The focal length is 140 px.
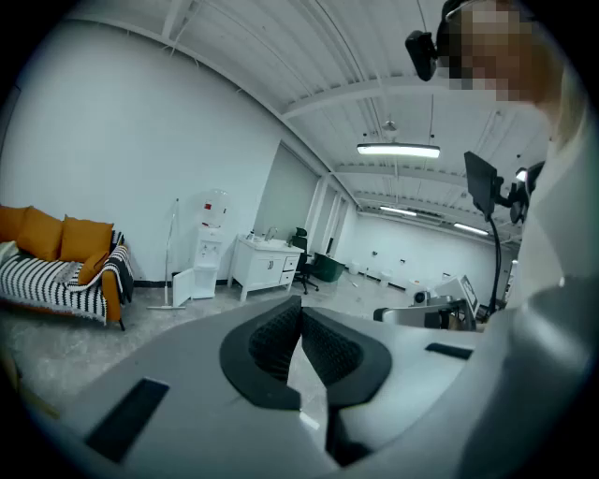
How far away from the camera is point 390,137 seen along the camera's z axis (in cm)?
149.2

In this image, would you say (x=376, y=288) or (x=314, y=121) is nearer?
(x=314, y=121)

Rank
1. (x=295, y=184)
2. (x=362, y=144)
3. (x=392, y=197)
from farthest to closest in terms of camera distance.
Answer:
1. (x=392, y=197)
2. (x=295, y=184)
3. (x=362, y=144)

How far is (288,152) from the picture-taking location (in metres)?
2.501

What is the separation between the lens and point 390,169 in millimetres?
2512

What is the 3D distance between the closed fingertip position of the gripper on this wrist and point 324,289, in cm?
314.9

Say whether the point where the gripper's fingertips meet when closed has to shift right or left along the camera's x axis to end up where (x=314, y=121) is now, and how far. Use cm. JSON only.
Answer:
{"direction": "right", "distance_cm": 25.6}

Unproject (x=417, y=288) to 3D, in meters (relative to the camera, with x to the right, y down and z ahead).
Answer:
(4.024, 1.757, 3.797)

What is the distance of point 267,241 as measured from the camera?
231.5 centimetres

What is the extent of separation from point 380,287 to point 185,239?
17.361ft

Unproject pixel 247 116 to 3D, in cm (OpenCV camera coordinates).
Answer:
(-72.5, -170.1, 156.5)

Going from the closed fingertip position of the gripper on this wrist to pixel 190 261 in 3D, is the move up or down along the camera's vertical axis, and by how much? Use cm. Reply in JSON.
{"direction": "down", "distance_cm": 25.9}

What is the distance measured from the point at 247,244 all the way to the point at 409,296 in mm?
5287

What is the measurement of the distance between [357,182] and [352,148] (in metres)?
1.672

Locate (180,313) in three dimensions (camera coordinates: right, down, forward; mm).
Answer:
(-1183, 769, 1055)

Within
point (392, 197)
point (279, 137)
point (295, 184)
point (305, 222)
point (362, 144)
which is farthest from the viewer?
point (392, 197)

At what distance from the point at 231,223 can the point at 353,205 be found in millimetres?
4494

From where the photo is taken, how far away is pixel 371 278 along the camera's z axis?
199.87 inches

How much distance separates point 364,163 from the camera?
2.807 m

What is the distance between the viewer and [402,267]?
4.487m

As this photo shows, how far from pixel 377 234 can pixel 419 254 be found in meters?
1.754

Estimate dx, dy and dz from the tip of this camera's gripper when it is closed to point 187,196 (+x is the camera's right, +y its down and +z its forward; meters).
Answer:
(-1.286, -0.514, 1.234)

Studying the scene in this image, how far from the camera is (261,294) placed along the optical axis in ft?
6.738

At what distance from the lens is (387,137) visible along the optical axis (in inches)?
58.88

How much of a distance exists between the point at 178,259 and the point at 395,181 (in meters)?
4.570

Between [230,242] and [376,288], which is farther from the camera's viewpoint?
[376,288]

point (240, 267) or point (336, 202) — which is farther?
point (336, 202)
